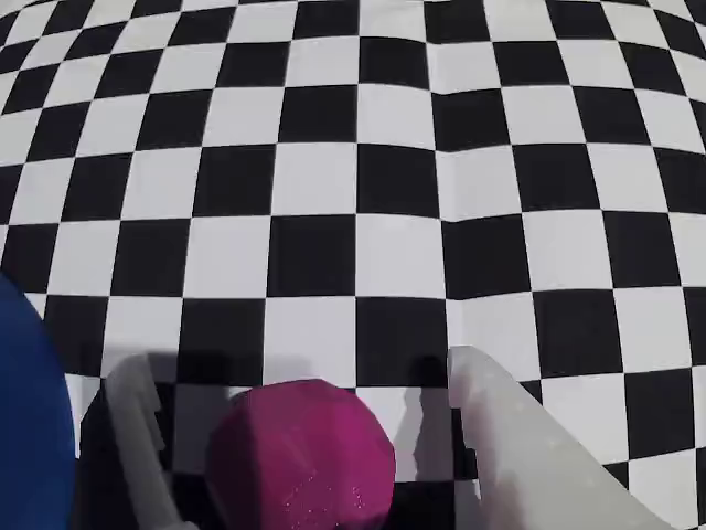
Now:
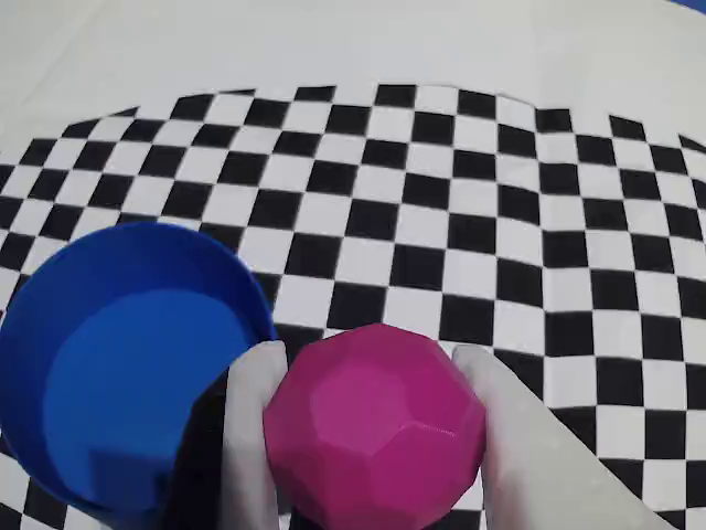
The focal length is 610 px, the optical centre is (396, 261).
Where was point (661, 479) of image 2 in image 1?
[656, 486]
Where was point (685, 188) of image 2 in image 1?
[648, 23]
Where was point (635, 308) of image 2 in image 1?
[594, 204]
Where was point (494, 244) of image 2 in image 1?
[354, 125]
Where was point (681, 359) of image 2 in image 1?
[675, 281]
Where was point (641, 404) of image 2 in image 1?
[617, 366]
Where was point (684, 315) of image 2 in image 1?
[672, 209]
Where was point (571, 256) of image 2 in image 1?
[482, 131]
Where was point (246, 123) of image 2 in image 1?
[46, 32]
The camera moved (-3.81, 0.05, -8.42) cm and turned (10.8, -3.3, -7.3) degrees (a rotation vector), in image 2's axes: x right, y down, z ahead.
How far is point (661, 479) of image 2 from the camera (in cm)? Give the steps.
Same point in image 1: (656, 486)
Lens distortion: too large to triangulate
Depth ≈ 18.5 cm
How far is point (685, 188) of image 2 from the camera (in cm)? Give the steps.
Same point in image 1: (648, 23)
Lens distortion: too large to triangulate
Depth ≈ 26.0 cm
